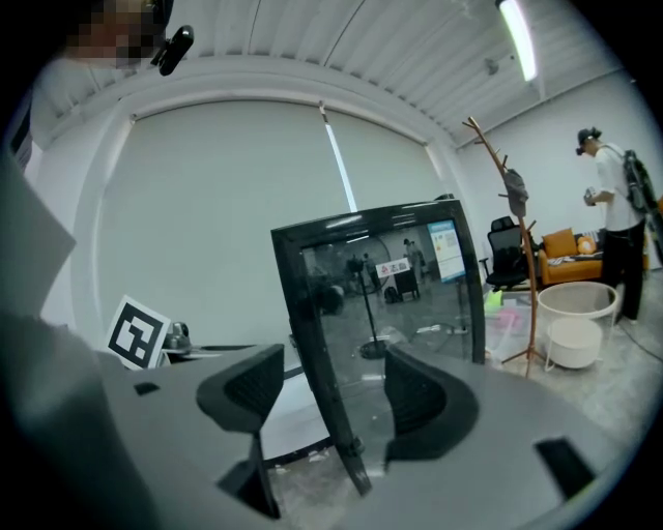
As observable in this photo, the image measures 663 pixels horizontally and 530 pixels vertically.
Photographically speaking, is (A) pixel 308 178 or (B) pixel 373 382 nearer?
(B) pixel 373 382

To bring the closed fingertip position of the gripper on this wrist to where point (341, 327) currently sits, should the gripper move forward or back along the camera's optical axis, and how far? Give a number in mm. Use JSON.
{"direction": "forward", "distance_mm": 129}

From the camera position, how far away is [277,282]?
0.835 metres

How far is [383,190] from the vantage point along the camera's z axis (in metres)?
1.271

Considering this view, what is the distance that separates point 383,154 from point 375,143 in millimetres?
155

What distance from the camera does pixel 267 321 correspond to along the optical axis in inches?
30.92

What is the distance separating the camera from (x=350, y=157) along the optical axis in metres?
1.169

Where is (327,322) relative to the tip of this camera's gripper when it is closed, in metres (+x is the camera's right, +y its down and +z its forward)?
(-0.001, 0.032, 0.128)

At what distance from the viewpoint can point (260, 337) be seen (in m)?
0.757

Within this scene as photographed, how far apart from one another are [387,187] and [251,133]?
1208 millimetres

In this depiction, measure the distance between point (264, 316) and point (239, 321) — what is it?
134 mm

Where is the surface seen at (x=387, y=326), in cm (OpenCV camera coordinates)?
(9.1, 9.8, 24.2)

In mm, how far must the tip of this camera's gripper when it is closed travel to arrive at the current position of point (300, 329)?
138

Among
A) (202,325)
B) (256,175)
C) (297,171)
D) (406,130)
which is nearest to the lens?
(202,325)

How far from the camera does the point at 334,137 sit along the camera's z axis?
3.713ft

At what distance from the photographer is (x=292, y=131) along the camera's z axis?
3.190 ft

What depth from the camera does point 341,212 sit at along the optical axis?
1059 mm

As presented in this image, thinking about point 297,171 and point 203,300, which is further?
point 297,171

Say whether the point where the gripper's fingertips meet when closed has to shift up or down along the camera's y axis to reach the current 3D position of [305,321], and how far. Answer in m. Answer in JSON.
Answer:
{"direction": "down", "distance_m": 0.030}

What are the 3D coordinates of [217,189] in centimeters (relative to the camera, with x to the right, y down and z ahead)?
(-67.1, -44.9, 72.5)

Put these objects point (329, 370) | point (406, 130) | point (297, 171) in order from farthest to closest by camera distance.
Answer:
point (406, 130)
point (297, 171)
point (329, 370)

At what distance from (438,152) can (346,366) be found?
2897mm

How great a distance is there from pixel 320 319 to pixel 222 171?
1063 mm

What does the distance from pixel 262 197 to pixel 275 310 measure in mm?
663

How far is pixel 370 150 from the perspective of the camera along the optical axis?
1294mm

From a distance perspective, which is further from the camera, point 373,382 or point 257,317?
point 257,317

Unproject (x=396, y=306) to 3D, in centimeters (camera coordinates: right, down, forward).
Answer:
(10.4, 6.6, 24.5)
